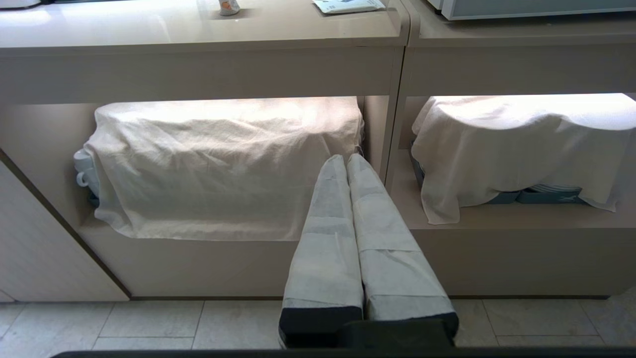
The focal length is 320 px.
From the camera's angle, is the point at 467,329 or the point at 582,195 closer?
the point at 582,195

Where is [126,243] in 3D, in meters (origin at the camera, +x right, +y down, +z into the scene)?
(-0.552, 0.174, 0.912)

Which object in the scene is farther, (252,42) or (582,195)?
(582,195)

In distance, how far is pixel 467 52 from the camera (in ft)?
1.72

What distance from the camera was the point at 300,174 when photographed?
0.83m

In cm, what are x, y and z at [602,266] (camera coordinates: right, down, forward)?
(86.3, 25.7, 97.9)

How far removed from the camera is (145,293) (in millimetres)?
1115

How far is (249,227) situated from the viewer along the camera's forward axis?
34.34 inches

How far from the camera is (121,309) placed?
1.14 m

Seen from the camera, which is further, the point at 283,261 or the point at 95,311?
the point at 95,311

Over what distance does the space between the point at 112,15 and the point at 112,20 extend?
1.39 inches

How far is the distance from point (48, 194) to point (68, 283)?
0.42 metres

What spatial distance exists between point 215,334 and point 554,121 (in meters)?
1.16

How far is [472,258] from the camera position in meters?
0.95

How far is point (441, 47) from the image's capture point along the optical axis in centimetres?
52.4

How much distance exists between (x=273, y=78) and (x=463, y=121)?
484 millimetres

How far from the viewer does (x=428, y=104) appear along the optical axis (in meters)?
0.85
